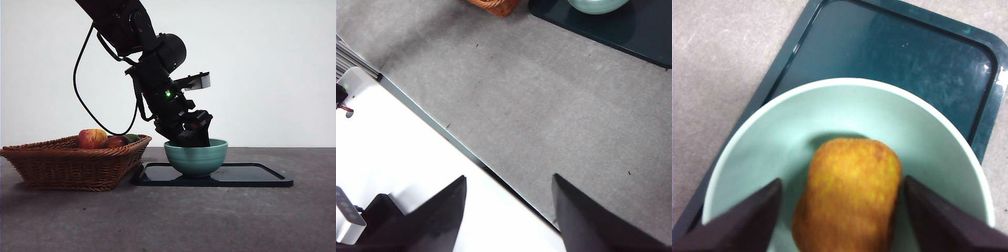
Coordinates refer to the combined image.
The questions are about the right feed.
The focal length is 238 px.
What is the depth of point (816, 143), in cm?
15.7
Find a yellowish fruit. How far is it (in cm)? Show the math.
Pixel: (848, 197)
Opposite edges: (805, 189), (894, 207)
Size in the image = √((894 − 805)² + (207 − 189)²) = 91 px
Real size ≈ 4.4 cm
Distance = focal length × real size ÷ size in the image = 238 × 4.4 ÷ 91 = 11.5 cm
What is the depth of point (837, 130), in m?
0.15
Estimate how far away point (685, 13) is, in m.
0.21
